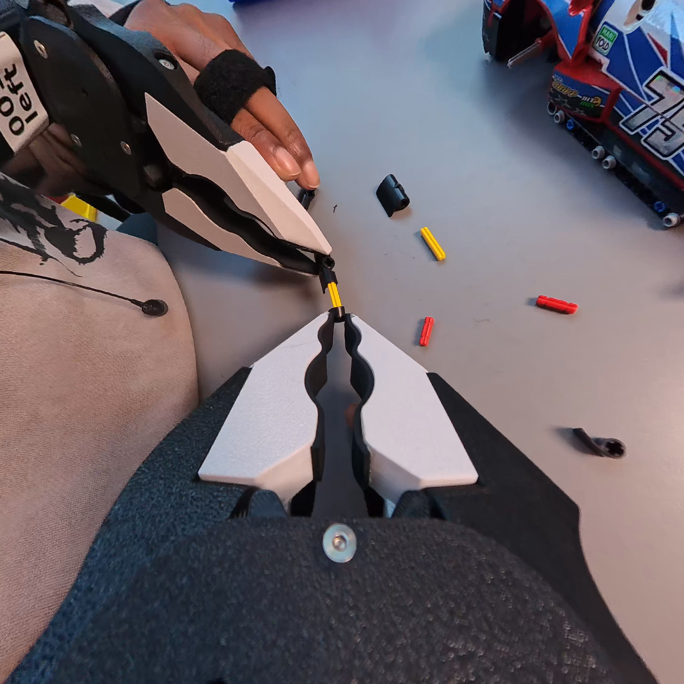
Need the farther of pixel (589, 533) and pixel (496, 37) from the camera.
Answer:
pixel (496, 37)
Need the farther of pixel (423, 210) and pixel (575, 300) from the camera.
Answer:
pixel (423, 210)
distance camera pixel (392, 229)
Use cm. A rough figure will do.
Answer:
18
